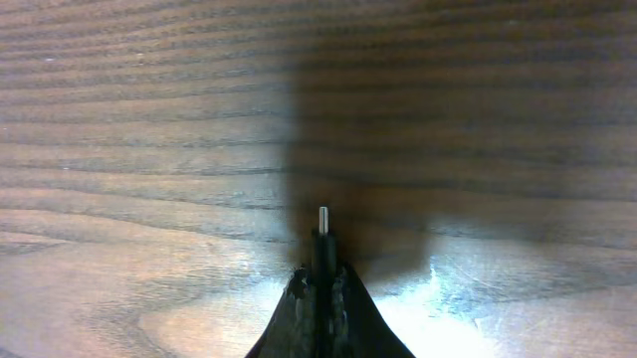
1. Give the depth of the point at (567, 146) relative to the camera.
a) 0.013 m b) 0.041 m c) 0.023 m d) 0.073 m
d
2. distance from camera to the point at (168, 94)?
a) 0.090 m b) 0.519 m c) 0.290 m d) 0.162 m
a
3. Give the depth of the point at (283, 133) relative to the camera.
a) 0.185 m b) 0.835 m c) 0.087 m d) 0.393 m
c
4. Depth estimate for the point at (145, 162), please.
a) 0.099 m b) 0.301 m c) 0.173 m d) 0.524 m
a
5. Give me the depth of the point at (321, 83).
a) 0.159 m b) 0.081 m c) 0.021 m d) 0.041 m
b
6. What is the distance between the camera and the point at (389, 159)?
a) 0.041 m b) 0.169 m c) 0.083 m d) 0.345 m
c
